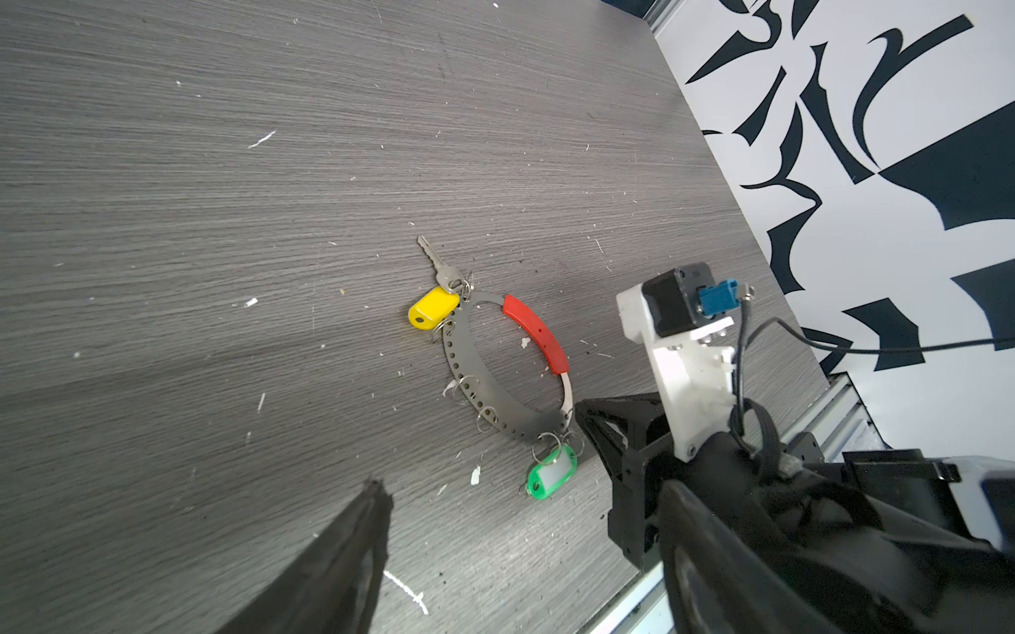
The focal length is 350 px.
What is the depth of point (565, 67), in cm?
49.6
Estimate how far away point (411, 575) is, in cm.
21.0
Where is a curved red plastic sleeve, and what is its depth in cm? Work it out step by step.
Position in the image: (516, 309)
Edge pixels: (505, 296), (567, 371)
Span in pixels = √((567 − 505)² + (371 − 296)²) = 97 px
Real span ≈ 8.2 cm
Depth = focal length × real span ÷ span in pixels = 350 × 8.2 ÷ 97 = 29.6 cm
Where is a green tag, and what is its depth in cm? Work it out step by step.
Position in the image: (547, 476)
Edge pixels: (528, 493), (574, 452)
Span in pixels = √((574 − 528)² + (493 − 452)²) = 62 px
Real span ≈ 4.8 cm
Depth = focal length × real span ÷ span in pixels = 350 × 4.8 ÷ 62 = 27.1 cm
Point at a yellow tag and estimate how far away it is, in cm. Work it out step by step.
Position in the image: (439, 302)
Edge pixels: (413, 326), (449, 292)
Span in pixels = √((449 − 413)² + (326 − 292)²) = 50 px
Real span ≈ 3.6 cm
Depth = focal length × real span ÷ span in pixels = 350 × 3.6 ÷ 50 = 25.2 cm
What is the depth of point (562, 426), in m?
0.29
